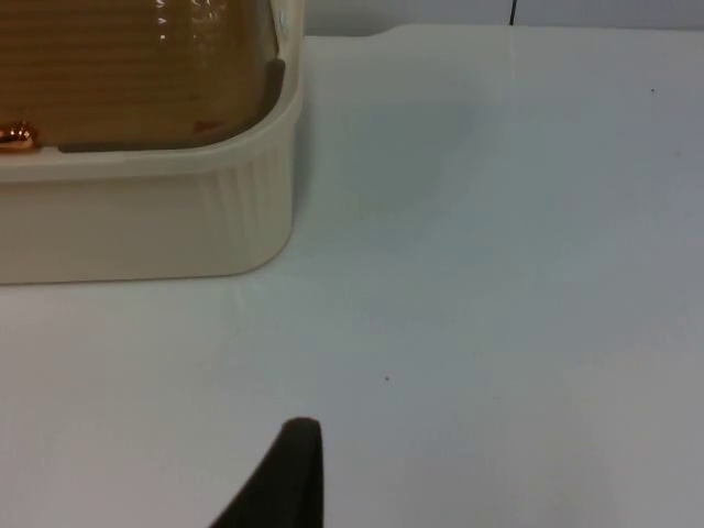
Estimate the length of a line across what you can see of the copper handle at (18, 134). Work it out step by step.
True size ≈ 1.6 cm
Opposite edges: (18, 122), (18, 151)
Size in the image = 151 - 122 = 29 px
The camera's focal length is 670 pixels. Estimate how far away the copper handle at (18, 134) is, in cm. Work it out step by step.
Depth = focal length × true size / size in the image = 670 × 1.6 / 29 = 37.0 cm
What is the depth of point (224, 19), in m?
0.395
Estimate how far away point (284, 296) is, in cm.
49.5
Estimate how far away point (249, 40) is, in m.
0.414
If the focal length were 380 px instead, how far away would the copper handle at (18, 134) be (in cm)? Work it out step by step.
Depth = focal length × true size / size in the image = 380 × 1.6 / 29 = 21.0 cm
